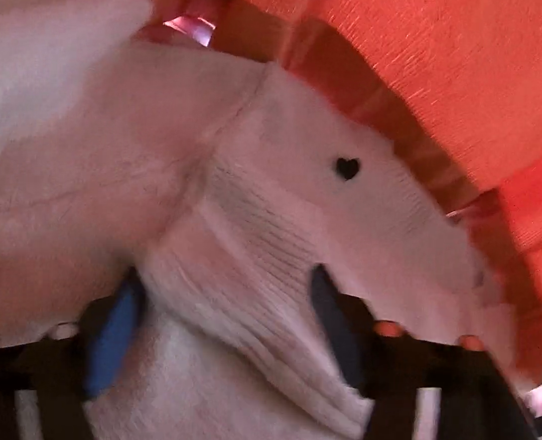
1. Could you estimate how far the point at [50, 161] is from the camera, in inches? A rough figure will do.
4
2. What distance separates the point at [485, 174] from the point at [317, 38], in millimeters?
193
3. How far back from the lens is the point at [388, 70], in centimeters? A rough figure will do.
21
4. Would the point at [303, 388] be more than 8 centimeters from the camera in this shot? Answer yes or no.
yes
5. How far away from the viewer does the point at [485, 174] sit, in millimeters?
236
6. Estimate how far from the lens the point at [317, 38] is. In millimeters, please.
208
